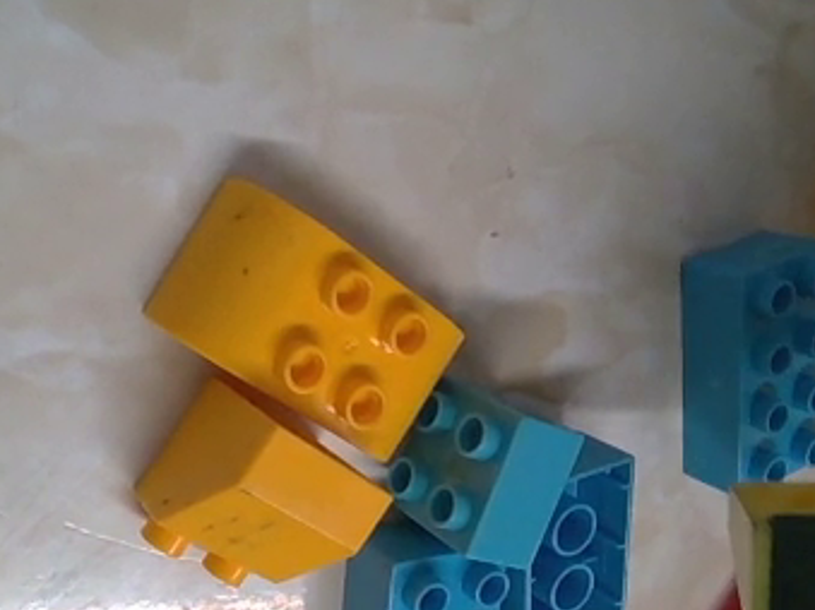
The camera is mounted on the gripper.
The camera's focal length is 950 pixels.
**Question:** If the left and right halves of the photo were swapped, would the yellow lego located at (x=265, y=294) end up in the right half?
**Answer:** Yes

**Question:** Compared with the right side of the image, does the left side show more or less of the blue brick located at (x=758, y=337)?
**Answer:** Less

